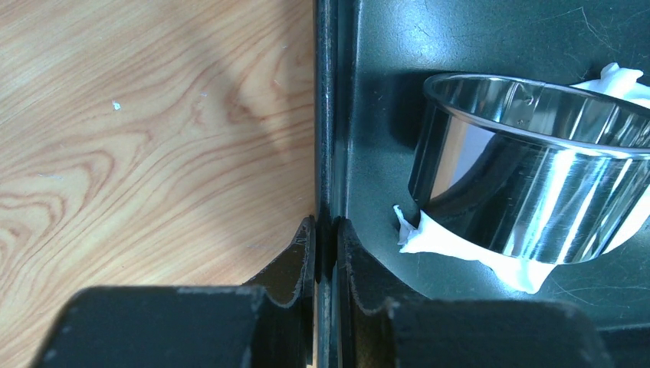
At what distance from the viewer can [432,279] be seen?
0.169 m

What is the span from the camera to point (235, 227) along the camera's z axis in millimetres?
150

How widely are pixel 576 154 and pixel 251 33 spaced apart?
0.351ft

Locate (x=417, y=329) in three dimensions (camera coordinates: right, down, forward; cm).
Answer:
(0.8, 1.3, 3.1)

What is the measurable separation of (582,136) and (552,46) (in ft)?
0.122

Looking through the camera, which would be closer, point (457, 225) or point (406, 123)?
point (457, 225)

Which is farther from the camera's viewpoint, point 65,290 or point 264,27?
point 65,290

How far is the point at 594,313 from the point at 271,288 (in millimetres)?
208

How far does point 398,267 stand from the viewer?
0.164 meters

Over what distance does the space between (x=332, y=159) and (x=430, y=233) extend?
57 mm

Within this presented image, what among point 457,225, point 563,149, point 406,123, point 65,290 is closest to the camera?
point 563,149

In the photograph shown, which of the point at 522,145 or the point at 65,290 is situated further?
the point at 65,290

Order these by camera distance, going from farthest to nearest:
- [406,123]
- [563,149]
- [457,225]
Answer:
1. [406,123]
2. [457,225]
3. [563,149]

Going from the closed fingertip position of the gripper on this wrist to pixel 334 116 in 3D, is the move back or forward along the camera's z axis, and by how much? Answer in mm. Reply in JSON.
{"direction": "back", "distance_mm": 24}

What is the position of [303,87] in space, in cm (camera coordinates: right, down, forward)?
(-1.0, -3.8, 12.6)

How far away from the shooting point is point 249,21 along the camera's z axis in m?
0.114

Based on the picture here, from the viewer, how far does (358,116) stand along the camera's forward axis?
13.0 centimetres

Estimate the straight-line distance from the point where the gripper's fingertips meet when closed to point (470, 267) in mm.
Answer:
77

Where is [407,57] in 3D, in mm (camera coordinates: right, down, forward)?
(28, -48, 122)

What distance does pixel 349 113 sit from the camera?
12.9cm

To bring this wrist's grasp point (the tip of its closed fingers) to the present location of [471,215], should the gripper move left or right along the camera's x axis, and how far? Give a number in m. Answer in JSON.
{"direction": "right", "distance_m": 0.046}

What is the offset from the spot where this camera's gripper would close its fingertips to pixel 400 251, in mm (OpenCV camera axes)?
(35, 13, 9)

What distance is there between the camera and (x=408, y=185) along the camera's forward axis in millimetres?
136

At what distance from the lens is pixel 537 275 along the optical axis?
157mm

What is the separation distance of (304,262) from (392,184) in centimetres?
6.5

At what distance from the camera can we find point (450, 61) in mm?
124

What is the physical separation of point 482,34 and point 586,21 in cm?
4.0
